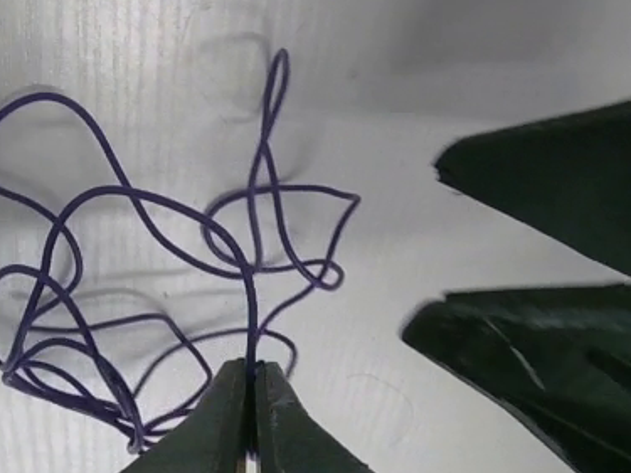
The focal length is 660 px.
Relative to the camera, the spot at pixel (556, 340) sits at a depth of 5 inches.
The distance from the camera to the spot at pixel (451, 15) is 8 inches.
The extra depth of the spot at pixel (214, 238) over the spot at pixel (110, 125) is 1 inch.
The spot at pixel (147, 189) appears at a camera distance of 7 inches.
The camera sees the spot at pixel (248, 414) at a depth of 4 inches.
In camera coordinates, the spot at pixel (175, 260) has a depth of 7 inches.
